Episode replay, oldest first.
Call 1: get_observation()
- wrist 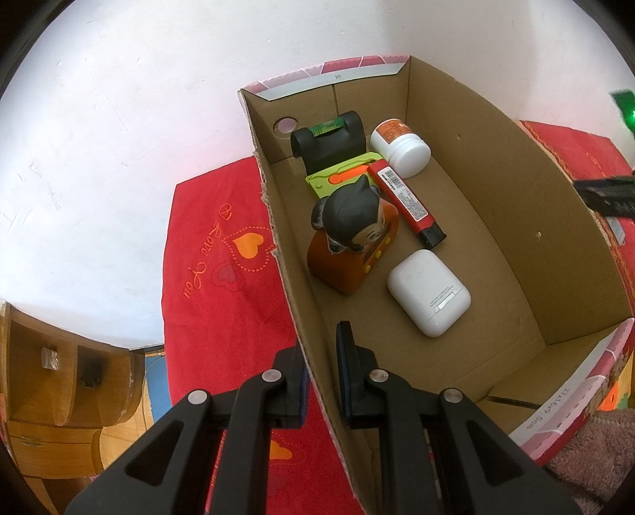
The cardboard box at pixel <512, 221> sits 150 millimetres from the camera.
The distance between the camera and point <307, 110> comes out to 202 millimetres.
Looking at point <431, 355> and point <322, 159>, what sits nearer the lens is point <431, 355>.
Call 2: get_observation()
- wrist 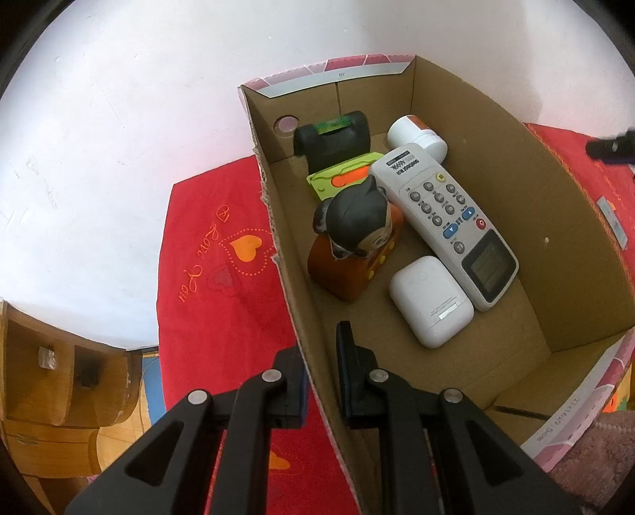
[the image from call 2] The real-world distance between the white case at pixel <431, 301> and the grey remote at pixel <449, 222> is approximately 58 millimetres.
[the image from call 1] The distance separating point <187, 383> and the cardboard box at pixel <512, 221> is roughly 331 millimetres.
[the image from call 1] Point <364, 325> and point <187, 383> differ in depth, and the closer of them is point <364, 325>.
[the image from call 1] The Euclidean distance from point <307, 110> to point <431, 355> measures 242 millimetres.
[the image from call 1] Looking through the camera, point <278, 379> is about 78 millimetres away.
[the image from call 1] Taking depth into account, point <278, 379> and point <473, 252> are 186 millimetres apart.
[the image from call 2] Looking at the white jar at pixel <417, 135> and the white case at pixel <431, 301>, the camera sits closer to the white case.
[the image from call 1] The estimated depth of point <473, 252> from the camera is 179 millimetres.
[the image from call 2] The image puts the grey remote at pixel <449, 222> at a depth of 151 millimetres.
